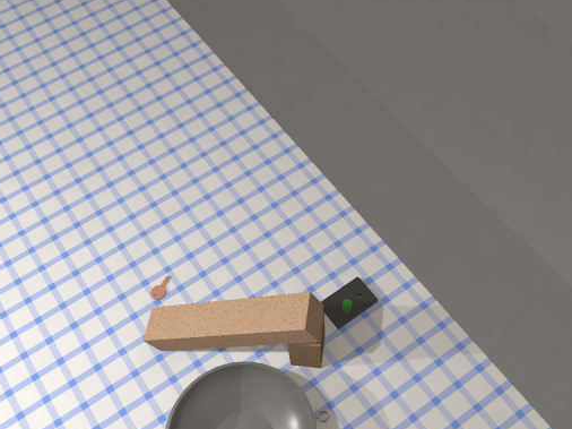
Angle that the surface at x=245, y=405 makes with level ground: 21°
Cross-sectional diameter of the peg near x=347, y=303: 1.4 cm
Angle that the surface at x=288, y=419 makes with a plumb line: 62°
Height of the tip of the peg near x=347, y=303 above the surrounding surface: 1.7 cm
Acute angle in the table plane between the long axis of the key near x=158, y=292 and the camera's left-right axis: 81°
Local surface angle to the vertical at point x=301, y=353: 0°
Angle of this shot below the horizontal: 57°
